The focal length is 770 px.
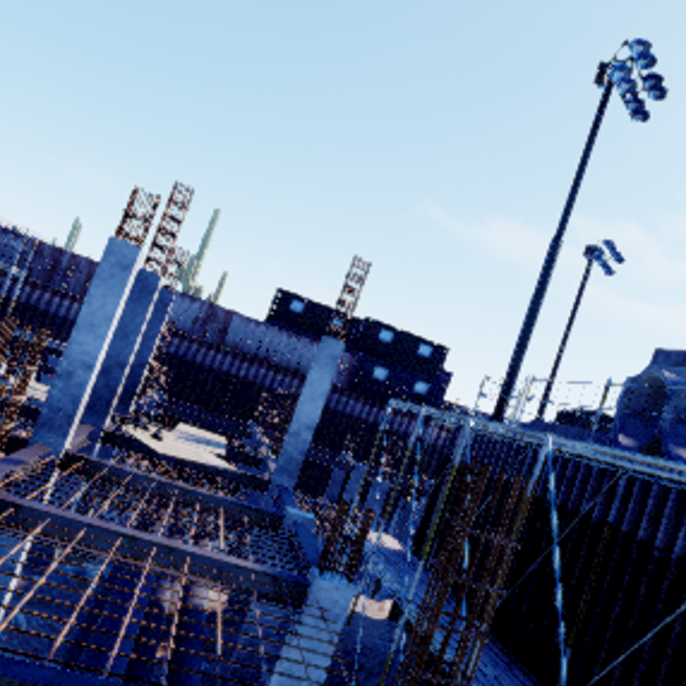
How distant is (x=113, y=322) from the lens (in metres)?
15.6

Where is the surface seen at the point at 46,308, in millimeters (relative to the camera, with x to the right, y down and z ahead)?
(-15579, -1749, 44032)

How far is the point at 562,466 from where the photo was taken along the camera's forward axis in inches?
572

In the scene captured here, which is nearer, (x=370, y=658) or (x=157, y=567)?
(x=157, y=567)

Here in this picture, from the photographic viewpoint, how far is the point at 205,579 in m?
11.0

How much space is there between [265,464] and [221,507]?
1035 centimetres

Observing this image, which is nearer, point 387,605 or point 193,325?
point 387,605

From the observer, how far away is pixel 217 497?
51.8 feet

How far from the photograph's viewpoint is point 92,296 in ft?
50.7

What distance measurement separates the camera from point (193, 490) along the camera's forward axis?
15726mm

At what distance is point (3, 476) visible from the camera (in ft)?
41.7

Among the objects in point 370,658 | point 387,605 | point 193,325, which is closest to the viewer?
point 370,658

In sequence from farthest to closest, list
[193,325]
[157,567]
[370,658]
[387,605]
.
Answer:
[193,325], [387,605], [370,658], [157,567]

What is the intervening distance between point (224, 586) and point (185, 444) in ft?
39.0

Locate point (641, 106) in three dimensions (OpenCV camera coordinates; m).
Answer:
(8.96, -7.01, 22.08)

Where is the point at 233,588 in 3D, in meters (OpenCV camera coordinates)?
(-1.46, 3.46, 10.94)

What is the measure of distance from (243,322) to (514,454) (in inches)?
1277

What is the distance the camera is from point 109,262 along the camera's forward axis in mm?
15508

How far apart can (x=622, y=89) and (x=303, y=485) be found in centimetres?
3051

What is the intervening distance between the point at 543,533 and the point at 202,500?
683cm

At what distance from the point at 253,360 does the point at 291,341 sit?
11.8ft

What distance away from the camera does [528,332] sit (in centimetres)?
2132
